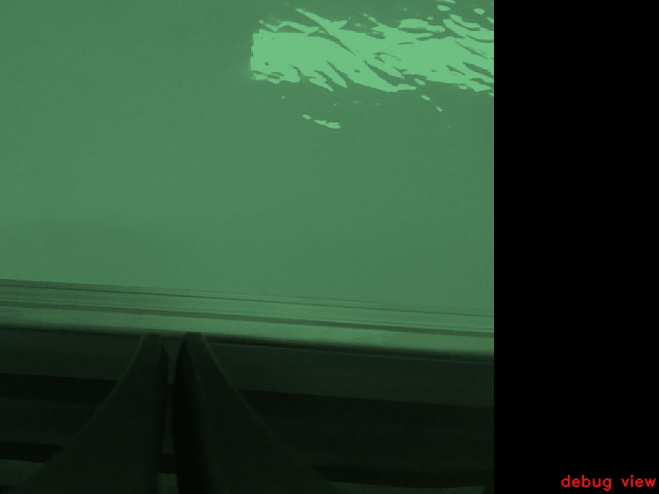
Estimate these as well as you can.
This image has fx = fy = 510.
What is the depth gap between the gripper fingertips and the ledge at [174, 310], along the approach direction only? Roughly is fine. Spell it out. four inches
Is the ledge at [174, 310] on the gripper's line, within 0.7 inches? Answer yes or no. no
